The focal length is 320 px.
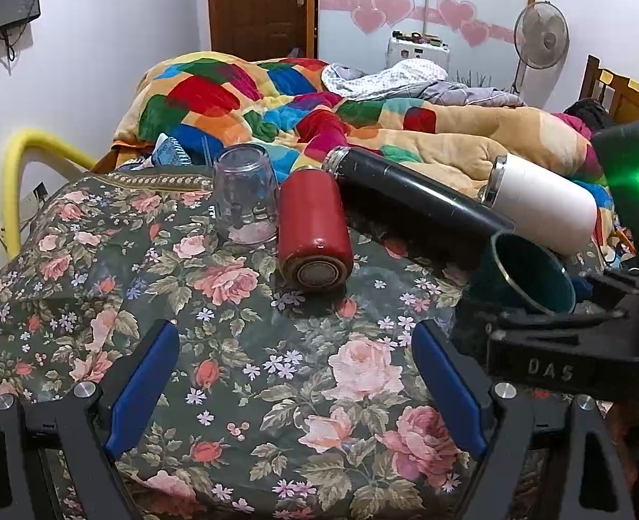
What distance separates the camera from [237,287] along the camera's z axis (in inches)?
11.35

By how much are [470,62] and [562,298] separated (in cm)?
227.5

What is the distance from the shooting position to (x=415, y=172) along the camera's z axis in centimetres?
30.9

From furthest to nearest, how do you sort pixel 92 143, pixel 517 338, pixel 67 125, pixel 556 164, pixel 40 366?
pixel 92 143
pixel 67 125
pixel 556 164
pixel 40 366
pixel 517 338

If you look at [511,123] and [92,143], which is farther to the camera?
[92,143]

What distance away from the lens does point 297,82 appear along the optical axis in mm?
911

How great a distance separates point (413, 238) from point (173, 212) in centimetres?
27.9

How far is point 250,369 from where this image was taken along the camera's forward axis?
23.4 cm

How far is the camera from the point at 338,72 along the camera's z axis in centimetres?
95.3

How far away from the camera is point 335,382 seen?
0.748 ft

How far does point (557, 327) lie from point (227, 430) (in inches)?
8.34

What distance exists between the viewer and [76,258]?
1.068 ft

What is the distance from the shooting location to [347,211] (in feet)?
1.175

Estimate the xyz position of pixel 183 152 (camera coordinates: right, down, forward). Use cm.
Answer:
(-26.9, -21.1, 56.9)

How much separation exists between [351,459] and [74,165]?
1.578 meters

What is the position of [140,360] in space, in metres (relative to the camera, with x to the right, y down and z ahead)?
(-0.053, 0.032, 0.083)

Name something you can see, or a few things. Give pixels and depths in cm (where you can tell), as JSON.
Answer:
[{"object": "patchwork quilt", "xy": [295, 99], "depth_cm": 84.0}, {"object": "red bottle", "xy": [313, 234], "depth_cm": 25.1}, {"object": "white flask", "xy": [542, 203], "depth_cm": 28.4}, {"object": "black flask", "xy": [415, 201], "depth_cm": 29.3}, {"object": "clear glass", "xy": [243, 193]}, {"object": "floral table", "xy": [243, 370], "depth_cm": 23.3}]

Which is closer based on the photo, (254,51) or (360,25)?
(360,25)
